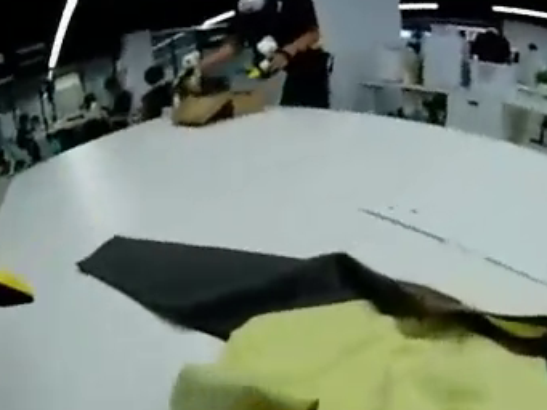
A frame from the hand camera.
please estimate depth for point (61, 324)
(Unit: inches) 12.1 inches.
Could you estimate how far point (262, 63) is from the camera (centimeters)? 143.3 centimeters.
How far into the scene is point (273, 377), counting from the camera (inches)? 8.5 inches.
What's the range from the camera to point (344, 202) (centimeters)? 47.6 centimeters.
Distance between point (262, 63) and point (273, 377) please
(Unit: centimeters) 143.6 centimeters.
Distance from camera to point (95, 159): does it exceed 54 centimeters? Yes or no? Yes.
